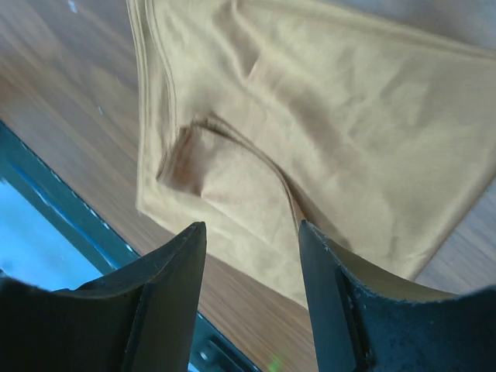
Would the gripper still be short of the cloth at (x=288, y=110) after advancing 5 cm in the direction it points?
yes
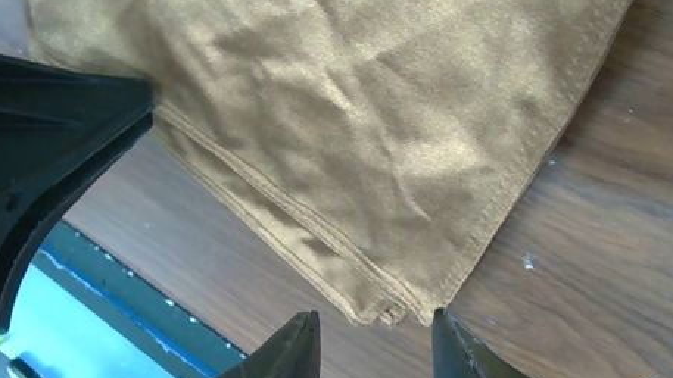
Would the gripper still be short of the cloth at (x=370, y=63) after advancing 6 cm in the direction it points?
yes
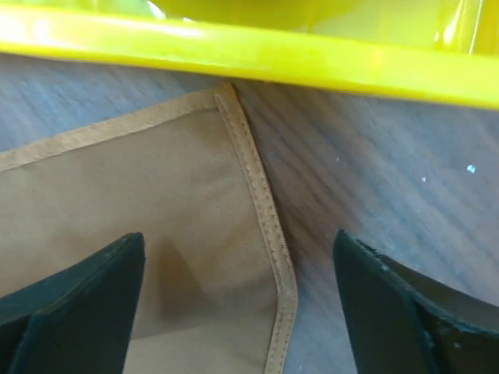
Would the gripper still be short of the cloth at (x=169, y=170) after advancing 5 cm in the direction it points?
no
